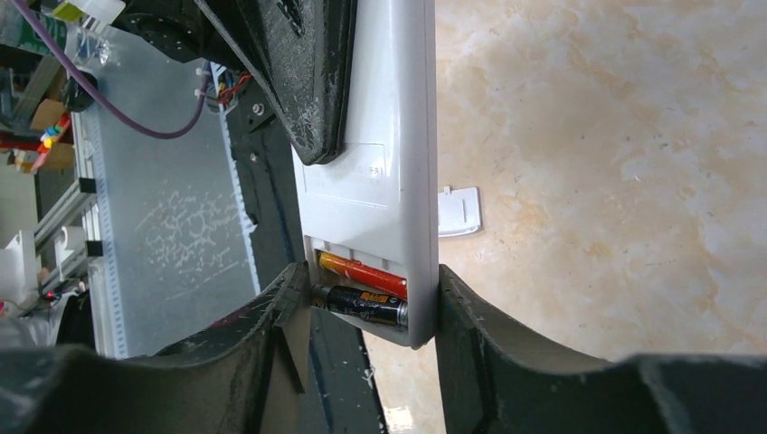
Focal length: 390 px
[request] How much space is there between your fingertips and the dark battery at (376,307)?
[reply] approx 2.2 cm
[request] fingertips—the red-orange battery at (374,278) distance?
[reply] Estimated at 2.2 cm.
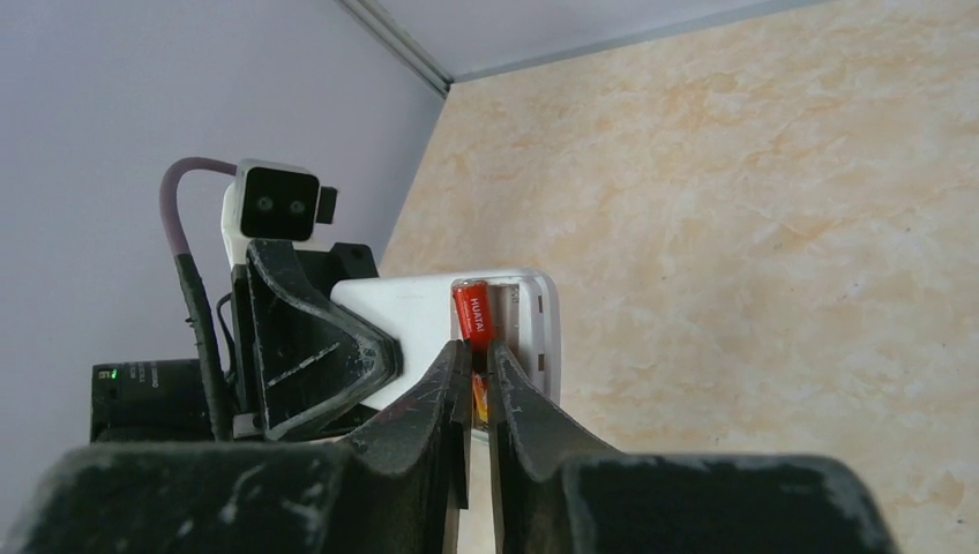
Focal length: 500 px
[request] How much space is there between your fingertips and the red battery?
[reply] approx 1.7 cm
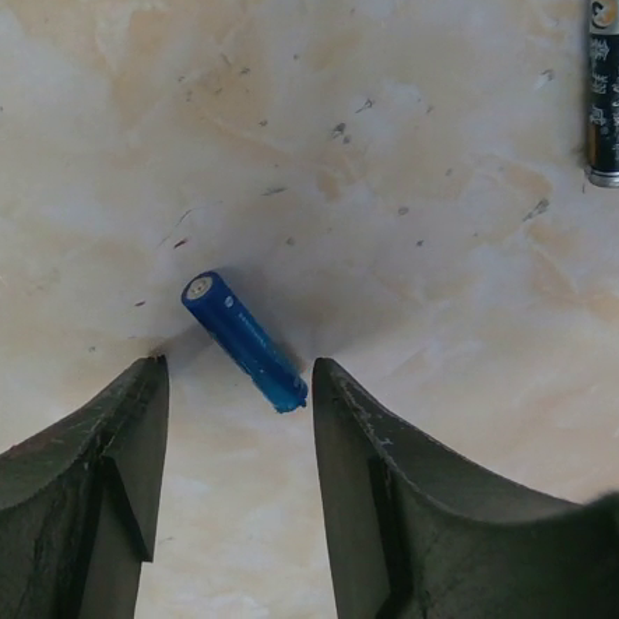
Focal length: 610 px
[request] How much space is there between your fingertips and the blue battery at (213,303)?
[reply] approx 2.1 cm
